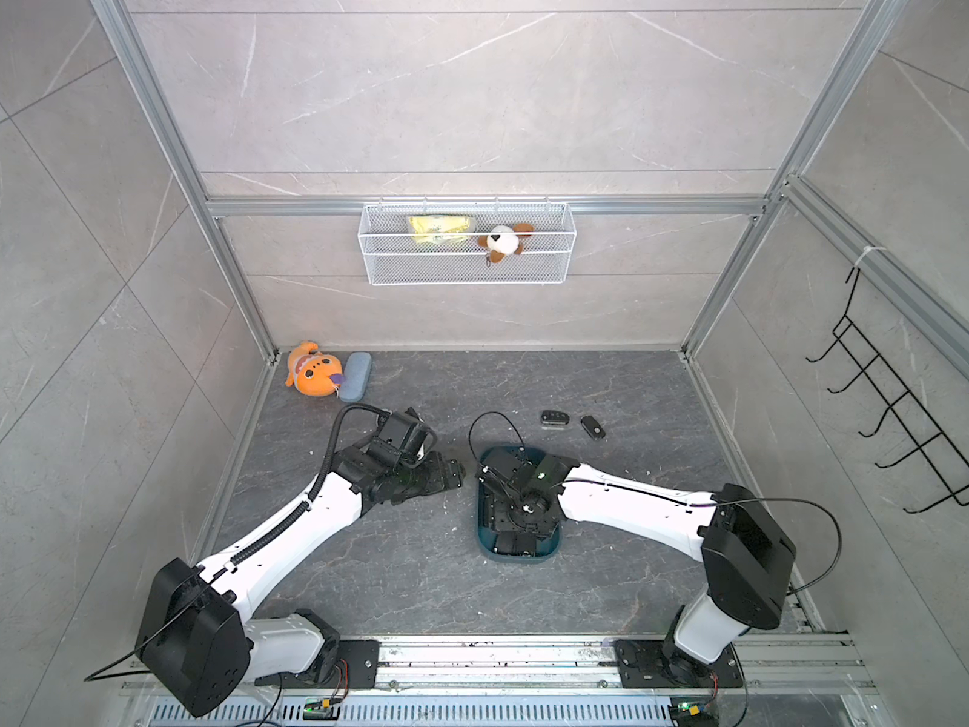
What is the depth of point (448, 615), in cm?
80.4
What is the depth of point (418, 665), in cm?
76.4
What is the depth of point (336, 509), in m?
0.519
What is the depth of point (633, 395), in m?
1.134
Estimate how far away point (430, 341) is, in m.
1.262
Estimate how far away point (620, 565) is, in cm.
86.1
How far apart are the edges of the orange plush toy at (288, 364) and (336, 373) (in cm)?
12.6
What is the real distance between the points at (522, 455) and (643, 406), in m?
0.473
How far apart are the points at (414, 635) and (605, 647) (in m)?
0.337
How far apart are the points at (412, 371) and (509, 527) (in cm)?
55.6
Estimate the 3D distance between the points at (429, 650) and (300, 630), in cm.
26.5
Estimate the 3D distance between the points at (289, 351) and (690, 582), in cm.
106.3
